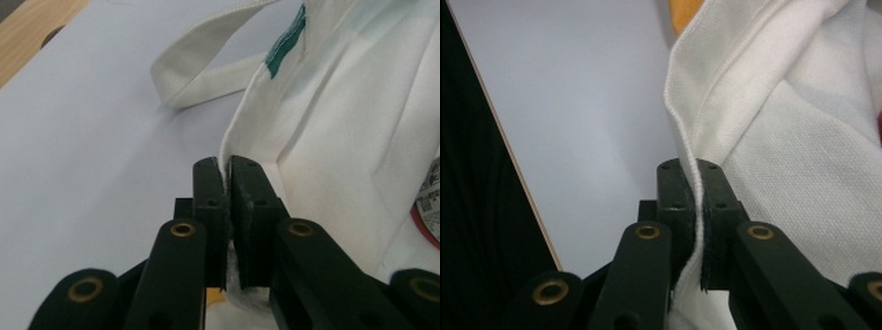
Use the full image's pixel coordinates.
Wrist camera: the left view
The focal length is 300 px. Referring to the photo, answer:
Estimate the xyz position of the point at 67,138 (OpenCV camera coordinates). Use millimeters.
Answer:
(-113, -20, 212)

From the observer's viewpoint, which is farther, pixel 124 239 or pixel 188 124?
pixel 188 124

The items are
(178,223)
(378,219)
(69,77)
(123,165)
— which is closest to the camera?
(178,223)

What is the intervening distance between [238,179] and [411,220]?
135 mm

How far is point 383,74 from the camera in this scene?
0.155 meters

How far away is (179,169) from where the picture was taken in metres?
0.198

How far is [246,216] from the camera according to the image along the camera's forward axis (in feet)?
0.267

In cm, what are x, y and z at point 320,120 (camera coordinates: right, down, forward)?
(5.5, -2.4, 16.8)

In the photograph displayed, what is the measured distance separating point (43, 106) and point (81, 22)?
0.282 feet

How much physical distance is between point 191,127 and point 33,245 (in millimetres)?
131

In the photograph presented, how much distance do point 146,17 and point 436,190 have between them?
23.7 centimetres

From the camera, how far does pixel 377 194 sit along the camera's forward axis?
139 mm

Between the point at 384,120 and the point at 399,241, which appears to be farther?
the point at 399,241

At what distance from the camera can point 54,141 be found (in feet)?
0.695

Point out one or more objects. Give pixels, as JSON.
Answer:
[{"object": "loose bag handle", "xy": [205, 62]}]

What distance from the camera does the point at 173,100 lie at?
8.16 inches

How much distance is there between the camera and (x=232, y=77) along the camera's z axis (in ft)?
0.703

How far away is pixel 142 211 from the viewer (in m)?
0.189
